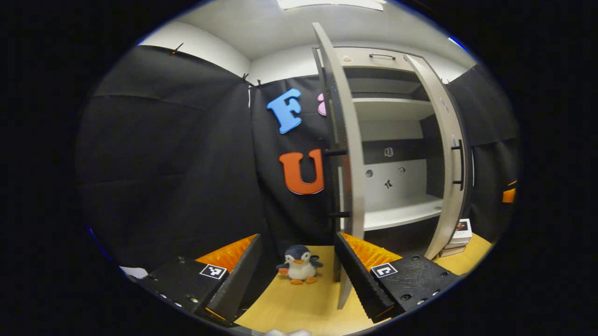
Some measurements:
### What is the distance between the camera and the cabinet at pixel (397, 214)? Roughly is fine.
Approx. 17 in

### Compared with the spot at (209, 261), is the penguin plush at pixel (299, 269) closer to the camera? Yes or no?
No

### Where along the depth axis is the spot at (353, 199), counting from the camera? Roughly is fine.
Approx. 6 in

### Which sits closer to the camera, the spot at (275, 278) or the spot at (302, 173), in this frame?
The spot at (275, 278)

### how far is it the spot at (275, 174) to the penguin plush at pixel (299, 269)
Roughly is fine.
Approx. 26 in

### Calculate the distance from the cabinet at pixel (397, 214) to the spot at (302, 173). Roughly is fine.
Approx. 25 in

